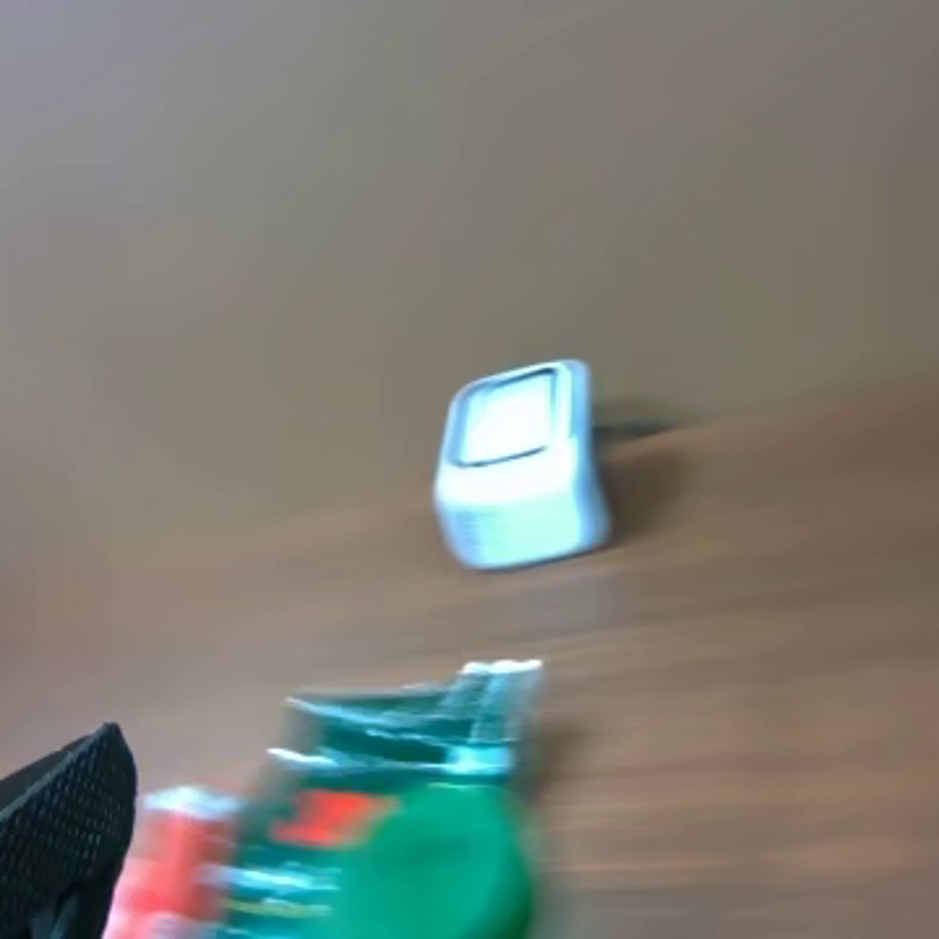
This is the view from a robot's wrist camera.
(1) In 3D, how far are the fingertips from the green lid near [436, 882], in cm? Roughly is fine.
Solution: 16 centimeters
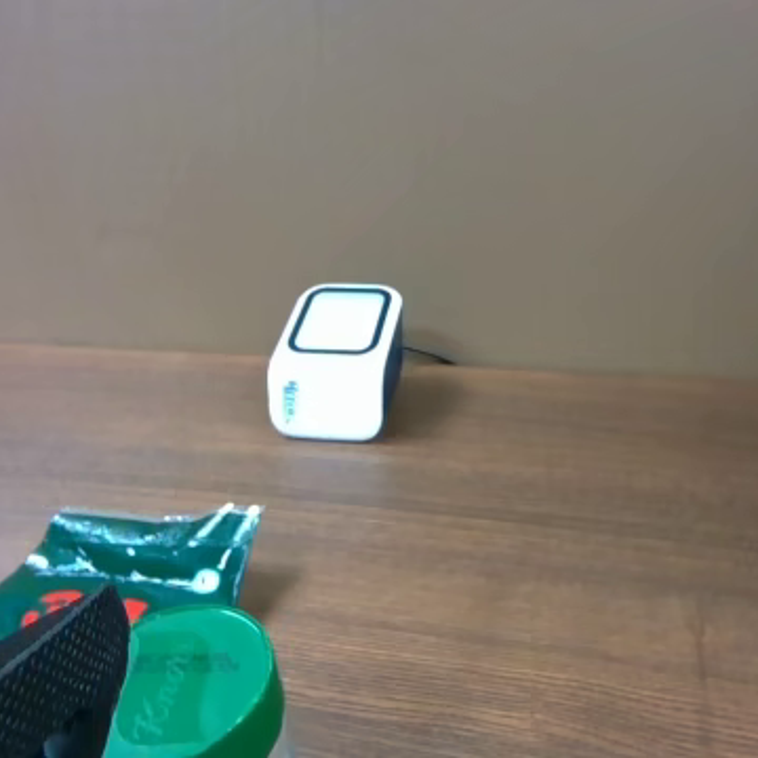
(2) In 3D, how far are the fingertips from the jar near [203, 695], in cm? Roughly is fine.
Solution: 10 centimeters
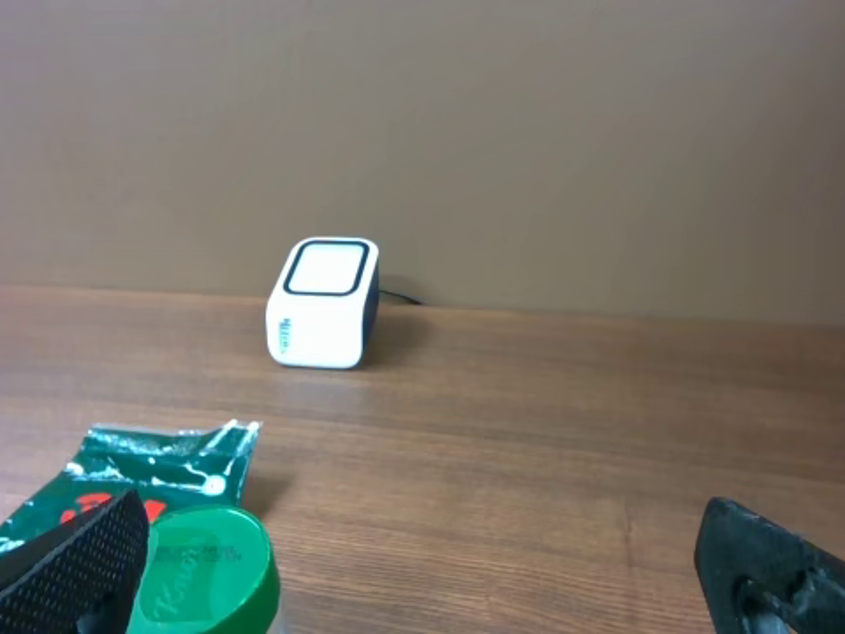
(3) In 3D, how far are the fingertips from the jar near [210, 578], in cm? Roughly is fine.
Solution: 10 centimeters
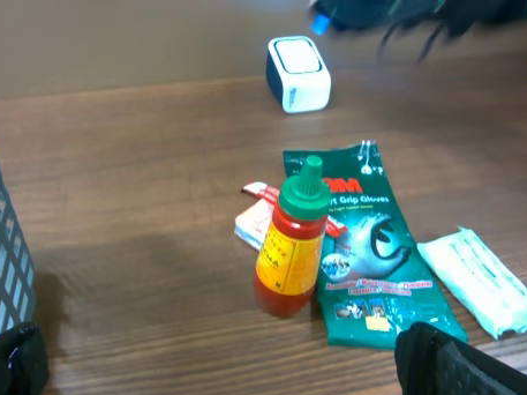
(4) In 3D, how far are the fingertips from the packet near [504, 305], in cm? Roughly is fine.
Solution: 39 centimeters
